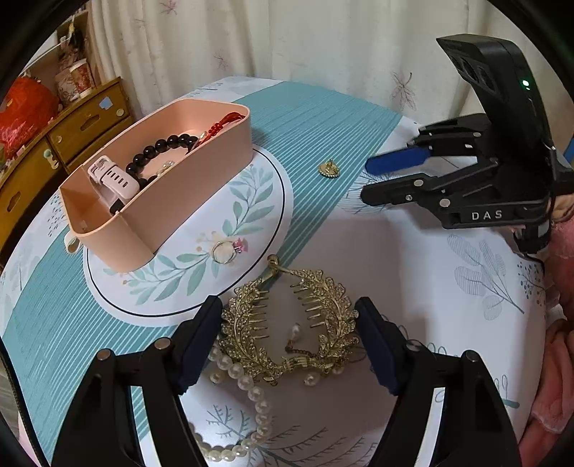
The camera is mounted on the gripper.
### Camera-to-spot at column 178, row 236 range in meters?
That's 0.15 m.

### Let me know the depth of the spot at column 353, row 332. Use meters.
Estimated at 0.11 m.

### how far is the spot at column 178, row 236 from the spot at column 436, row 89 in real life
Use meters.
About 0.40 m, straight-line.

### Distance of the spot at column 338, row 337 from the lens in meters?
About 0.11 m.

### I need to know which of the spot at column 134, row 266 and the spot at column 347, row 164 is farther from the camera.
My answer is the spot at column 347, row 164.

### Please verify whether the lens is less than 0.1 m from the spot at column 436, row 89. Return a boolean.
false

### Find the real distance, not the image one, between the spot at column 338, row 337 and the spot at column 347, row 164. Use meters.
Estimated: 0.16 m.

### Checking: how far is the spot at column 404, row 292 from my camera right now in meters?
The camera is 0.13 m from the spot at column 404, row 292.

